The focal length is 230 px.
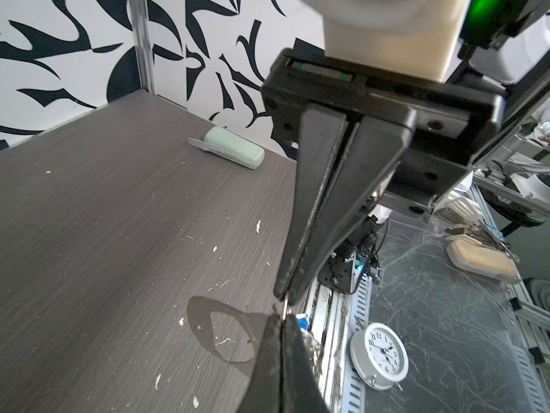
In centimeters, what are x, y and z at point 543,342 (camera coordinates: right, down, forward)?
(62.6, 29.6, 53.1)

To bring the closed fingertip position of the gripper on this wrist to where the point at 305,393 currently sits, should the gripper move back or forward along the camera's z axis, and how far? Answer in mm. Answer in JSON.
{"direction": "back", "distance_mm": 36}

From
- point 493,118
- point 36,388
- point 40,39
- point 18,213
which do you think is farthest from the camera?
point 40,39

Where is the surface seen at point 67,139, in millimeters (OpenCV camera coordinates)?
(-508, -154, 572)

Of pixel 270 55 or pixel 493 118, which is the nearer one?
pixel 493 118

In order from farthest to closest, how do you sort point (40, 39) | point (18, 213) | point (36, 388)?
point (40, 39)
point (18, 213)
point (36, 388)

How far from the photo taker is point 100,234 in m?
0.446

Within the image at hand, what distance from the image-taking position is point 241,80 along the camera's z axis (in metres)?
0.708

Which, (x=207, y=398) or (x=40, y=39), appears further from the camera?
(x=40, y=39)

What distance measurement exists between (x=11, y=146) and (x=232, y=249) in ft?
1.836

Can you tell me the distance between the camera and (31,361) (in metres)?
0.322

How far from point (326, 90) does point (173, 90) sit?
888 millimetres

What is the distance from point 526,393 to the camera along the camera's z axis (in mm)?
448

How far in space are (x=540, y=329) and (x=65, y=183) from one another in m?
1.133

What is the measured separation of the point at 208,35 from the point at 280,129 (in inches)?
27.52

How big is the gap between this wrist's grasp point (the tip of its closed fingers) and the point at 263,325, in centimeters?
32.8

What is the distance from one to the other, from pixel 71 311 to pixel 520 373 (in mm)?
836

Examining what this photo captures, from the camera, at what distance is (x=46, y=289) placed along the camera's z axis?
0.374 metres

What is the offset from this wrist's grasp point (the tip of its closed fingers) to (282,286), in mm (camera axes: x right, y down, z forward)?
(2, -17, 0)

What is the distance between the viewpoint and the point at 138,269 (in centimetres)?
42.3

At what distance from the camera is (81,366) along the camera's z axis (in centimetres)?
33.0

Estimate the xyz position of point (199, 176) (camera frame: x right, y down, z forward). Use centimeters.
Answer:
(-19.2, -7.3, 59.7)

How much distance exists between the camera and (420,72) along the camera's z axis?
0.091 metres

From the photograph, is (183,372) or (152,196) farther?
(152,196)

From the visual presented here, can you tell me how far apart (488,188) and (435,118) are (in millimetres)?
1201

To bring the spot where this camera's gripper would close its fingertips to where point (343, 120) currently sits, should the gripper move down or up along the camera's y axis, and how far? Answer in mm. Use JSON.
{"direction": "up", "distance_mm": 80}

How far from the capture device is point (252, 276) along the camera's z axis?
0.468 metres
